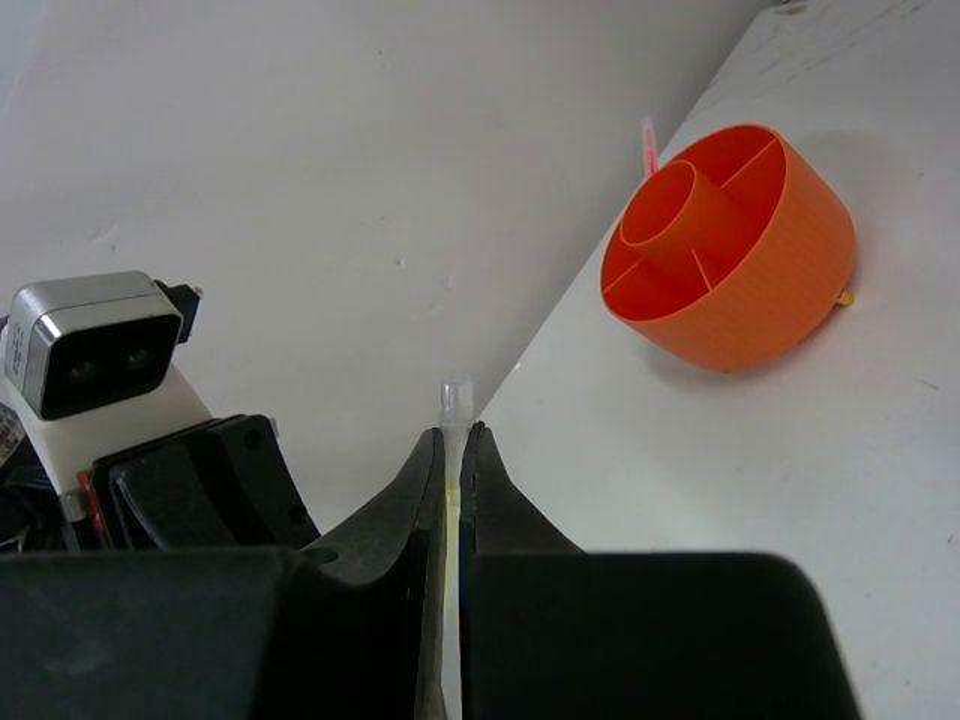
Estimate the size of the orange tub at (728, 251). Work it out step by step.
Physical span ≈ 13.8 cm
Edge pixels: (654, 176), (801, 338)
Apparent span = sqrt((801 - 654)^2 + (338 - 176)^2) = 219 px
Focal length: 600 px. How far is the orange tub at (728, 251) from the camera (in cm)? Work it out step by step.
Depth = focal length * physical span / apparent span = 600 * 13.8 / 219 = 37.8 cm
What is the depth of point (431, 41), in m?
0.575
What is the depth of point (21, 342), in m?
0.174
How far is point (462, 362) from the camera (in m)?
0.713
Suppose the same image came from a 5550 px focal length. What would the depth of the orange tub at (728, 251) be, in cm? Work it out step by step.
Depth = focal length * physical span / apparent span = 5550 * 13.8 / 219 = 349.7 cm
